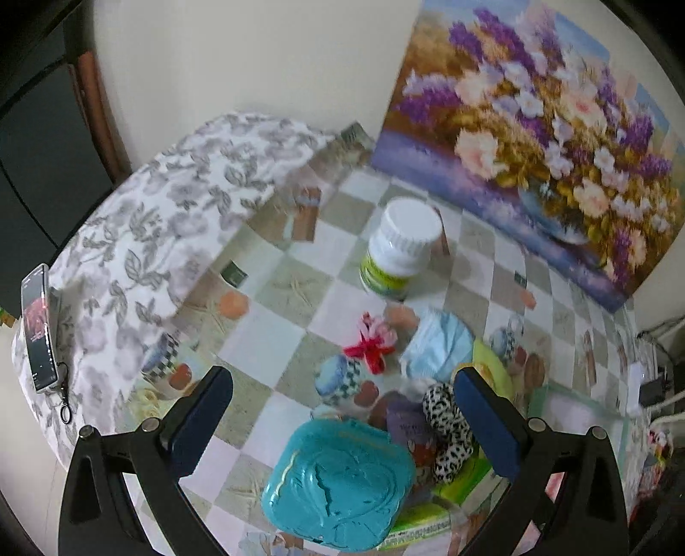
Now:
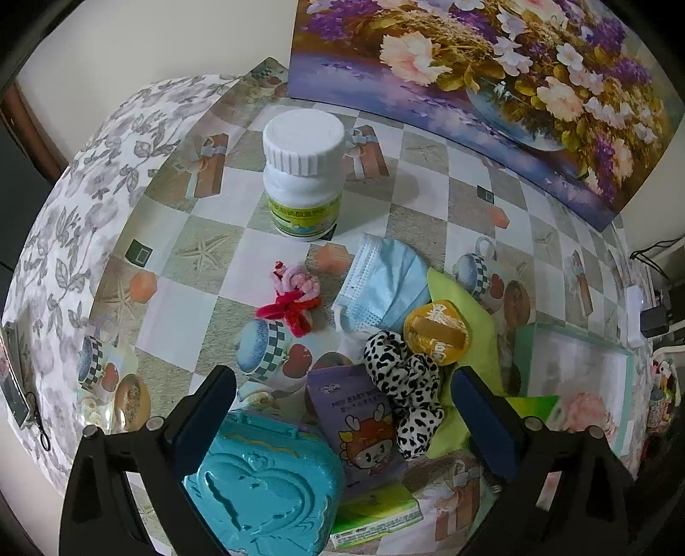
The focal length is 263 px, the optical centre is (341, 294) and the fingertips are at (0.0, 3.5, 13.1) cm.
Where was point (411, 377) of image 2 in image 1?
[455, 420]
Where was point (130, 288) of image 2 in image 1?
[221, 303]
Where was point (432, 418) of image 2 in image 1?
[463, 453]
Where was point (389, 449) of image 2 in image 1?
[427, 473]
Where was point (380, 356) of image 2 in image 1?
[436, 402]
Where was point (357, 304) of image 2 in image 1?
[419, 359]
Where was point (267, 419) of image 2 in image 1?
[368, 426]
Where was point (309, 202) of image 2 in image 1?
[402, 272]
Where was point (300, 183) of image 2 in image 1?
[403, 258]
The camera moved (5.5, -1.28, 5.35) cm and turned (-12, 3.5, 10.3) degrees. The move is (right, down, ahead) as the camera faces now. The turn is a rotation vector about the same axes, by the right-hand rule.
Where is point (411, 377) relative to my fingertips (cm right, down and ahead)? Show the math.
Same point in image 1: (455, 420)
Lens distortion: too large to triangulate
Estimated depth ≈ 16.0 cm
Right of the camera ≈ 4.5 cm
Down from the camera ≈ 5.4 cm
Offset = (right, down, depth) - fingertips = (4.5, 5.4, 16.0) - (0.0, 3.5, 13.1) = (4.5, 1.9, 2.9) cm
Between the fingers? no
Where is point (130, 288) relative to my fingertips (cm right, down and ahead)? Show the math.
Same point in image 1: (221, 303)
Lens distortion: too large to triangulate
Estimated depth ≈ 18.3 cm
Right of the camera ≈ -19.2 cm
Down from the camera ≈ -0.5 cm
Offset = (right, down, depth) - fingertips = (-19.2, -0.5, 18.3) - (0.0, 3.5, 13.1) = (-19.2, -4.0, 5.2) cm
Between the fingers? no
